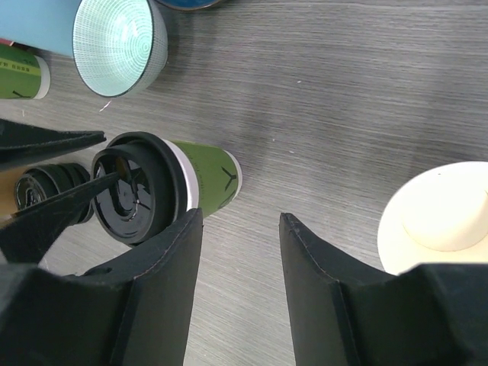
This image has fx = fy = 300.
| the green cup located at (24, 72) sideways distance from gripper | left: 29 centimetres |
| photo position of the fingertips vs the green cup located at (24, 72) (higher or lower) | lower |
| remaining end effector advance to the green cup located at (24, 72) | 28 centimetres |
